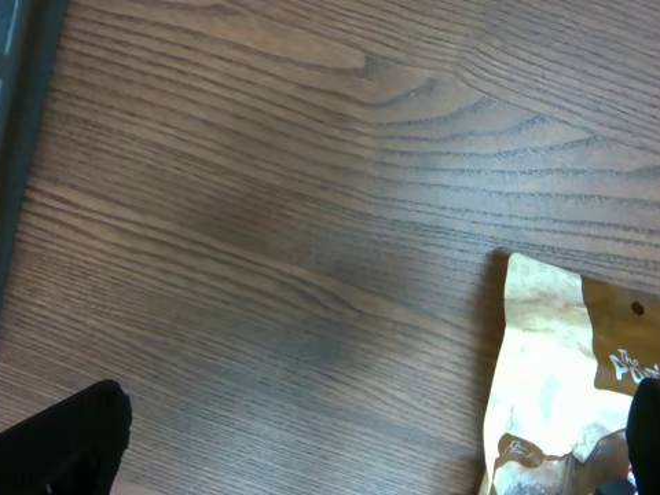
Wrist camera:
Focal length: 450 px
How far off is the surface at (175, 234) from whoever took this picture?
A: 0.264 metres
B: 0.152 metres
Answer:
A
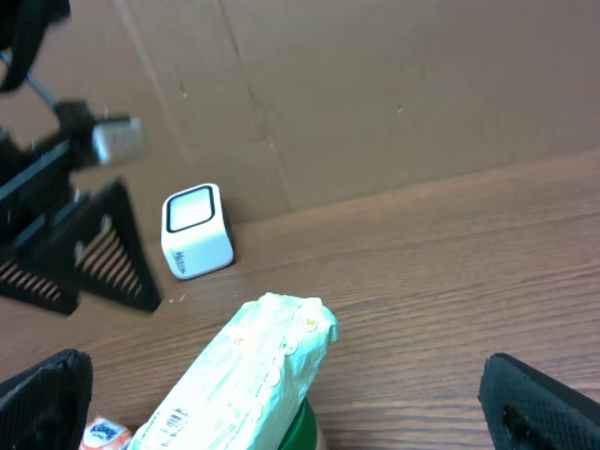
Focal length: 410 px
How far off is the surface at (64, 368) from whoever took this picture?
A: 0.083 metres
B: 0.041 metres
C: 0.059 metres
D: 0.029 metres
Answer:
A
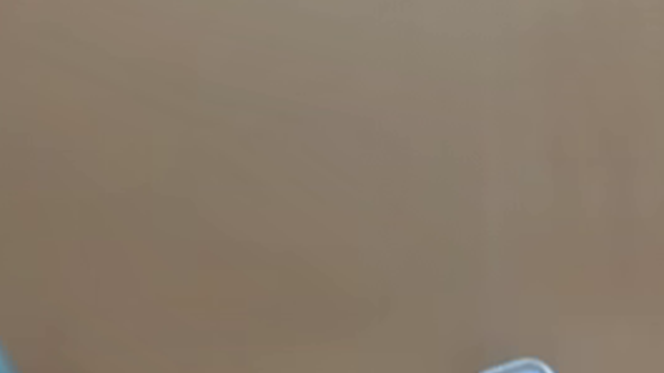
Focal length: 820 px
How far off is the surface at (124, 113) from whoever took this picture?
A: 1.401 metres
B: 0.723 metres
Answer:
B
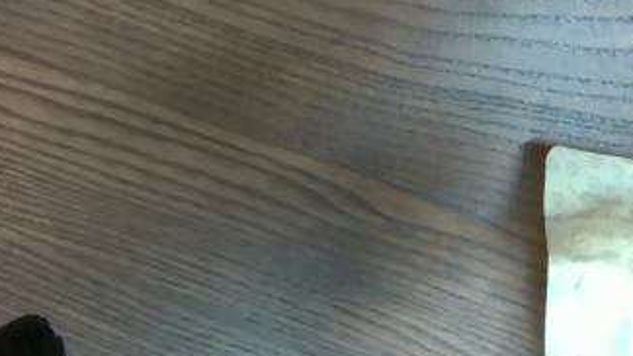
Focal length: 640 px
How far off is the surface at (69, 4) from whoever took this picture?
A: 0.421 metres
B: 0.261 metres
Answer:
B
